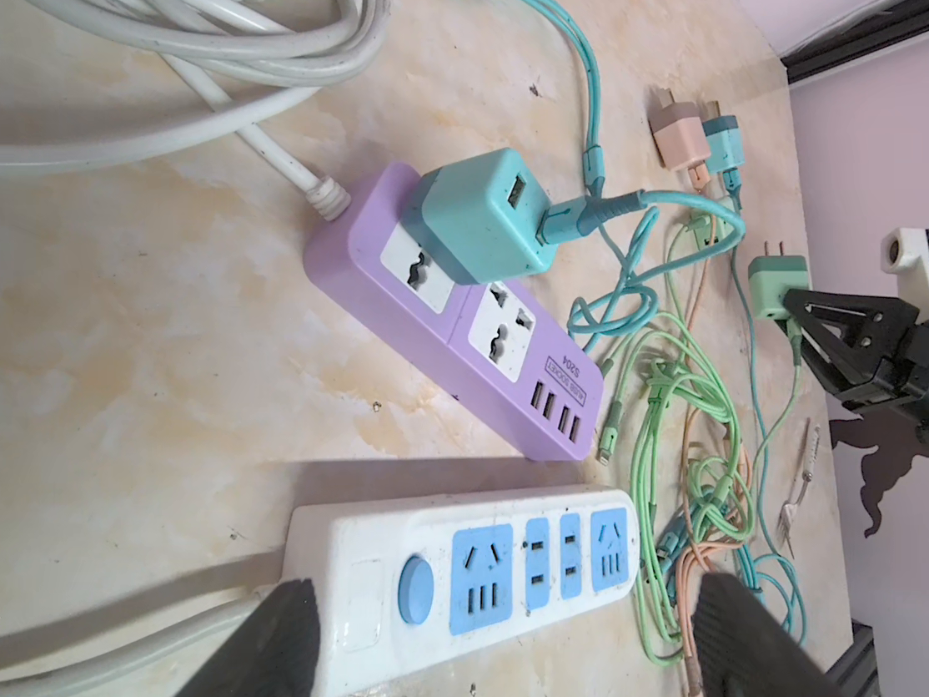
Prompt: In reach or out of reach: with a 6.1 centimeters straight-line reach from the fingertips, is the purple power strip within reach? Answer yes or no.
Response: no

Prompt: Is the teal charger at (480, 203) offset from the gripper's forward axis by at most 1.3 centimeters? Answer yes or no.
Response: no

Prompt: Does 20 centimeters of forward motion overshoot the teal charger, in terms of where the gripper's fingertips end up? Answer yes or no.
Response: yes

